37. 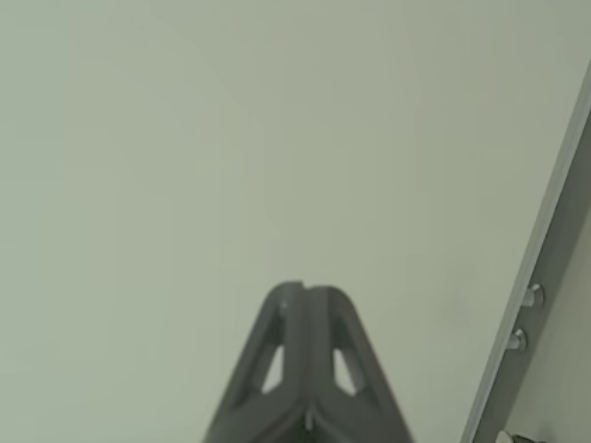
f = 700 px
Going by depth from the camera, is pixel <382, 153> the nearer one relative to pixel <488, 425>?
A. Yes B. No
A. Yes
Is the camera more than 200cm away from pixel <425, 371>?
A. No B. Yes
A. No
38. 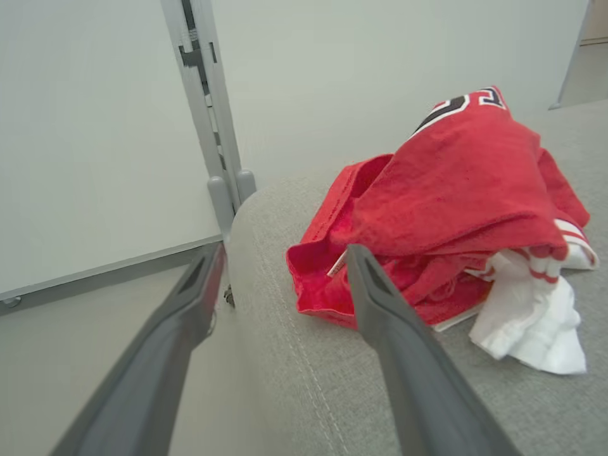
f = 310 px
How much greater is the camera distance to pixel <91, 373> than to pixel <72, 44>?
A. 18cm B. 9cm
B. 9cm
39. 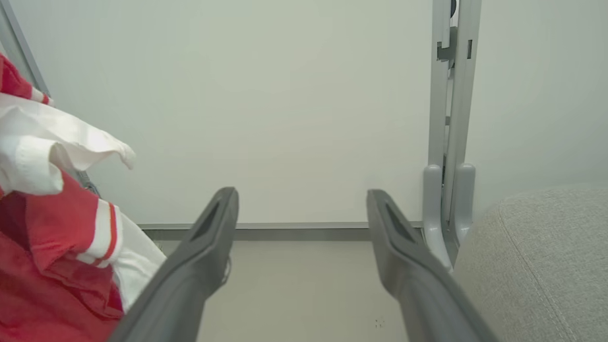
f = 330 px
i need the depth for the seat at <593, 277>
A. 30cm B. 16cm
A. 30cm
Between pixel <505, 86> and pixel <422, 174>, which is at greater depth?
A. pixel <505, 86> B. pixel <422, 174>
B. pixel <422, 174>
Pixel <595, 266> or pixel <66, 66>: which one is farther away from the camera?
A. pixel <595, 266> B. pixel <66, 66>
B. pixel <66, 66>
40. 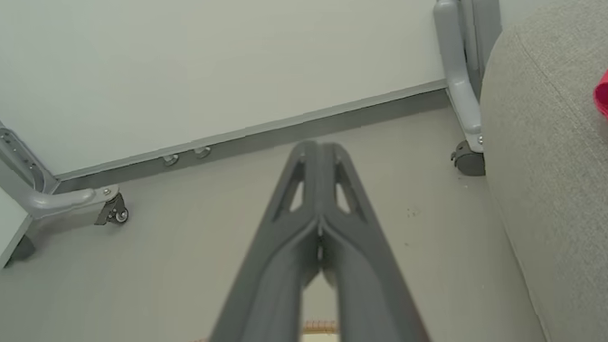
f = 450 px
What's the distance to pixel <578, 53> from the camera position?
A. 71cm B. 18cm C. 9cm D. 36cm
D. 36cm
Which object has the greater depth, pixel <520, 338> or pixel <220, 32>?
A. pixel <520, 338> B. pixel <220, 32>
B. pixel <220, 32>
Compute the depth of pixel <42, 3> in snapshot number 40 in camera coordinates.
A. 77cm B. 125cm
A. 77cm
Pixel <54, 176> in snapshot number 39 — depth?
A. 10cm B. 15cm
B. 15cm
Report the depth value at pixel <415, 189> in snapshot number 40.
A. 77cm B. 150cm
A. 77cm
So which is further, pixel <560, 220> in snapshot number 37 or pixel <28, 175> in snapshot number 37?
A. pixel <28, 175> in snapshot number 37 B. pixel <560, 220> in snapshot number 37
B. pixel <560, 220> in snapshot number 37
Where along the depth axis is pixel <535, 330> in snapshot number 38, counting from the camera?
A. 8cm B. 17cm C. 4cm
B. 17cm
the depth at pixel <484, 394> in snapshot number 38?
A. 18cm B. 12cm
A. 18cm
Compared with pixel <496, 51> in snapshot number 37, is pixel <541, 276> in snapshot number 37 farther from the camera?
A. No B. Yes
B. Yes
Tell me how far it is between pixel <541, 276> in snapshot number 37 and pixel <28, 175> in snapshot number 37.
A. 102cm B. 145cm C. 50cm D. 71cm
D. 71cm
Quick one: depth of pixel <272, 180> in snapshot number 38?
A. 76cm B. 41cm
A. 76cm
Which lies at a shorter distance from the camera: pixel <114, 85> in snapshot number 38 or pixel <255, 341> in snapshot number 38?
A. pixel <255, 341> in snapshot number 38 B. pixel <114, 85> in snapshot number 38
A. pixel <255, 341> in snapshot number 38
